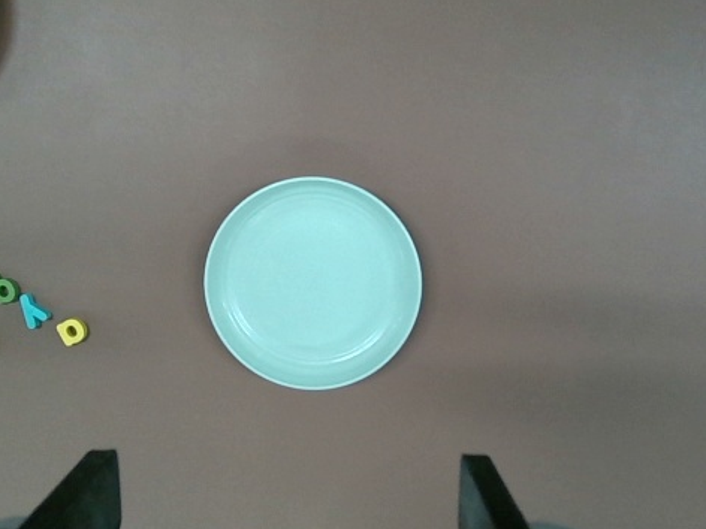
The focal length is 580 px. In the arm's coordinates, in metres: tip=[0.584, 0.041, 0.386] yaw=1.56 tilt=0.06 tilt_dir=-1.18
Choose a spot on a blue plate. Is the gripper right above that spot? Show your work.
Blue plate: at (314, 272)
Going straight down, the gripper lands at: (340, 262)
Offset right in the image: about -0.024 m
Offset up in the image: about -0.009 m
Image right, in the arm's axes = (cos(yaw), sin(yaw)) = (cos(1.56), sin(1.56)) = (0.011, 1.000)
Image up, in the arm's axes = (-sin(yaw), cos(yaw)) = (-1.000, 0.011)
Move = offset right * image right + offset up * image up = -0.024 * (0.011, 1.000) + (-0.009) * (-1.000, 0.011) = (0.009, -0.024) m
New position = tip + move = (0.584, 0.041) + (0.009, -0.024) = (0.593, 0.017) m
Distance to move = sqrt(0.009^2 + (-0.024)^2) = 0.026 m
Lined up (within 0.02 m)? 0.026 >= 0.02, so no
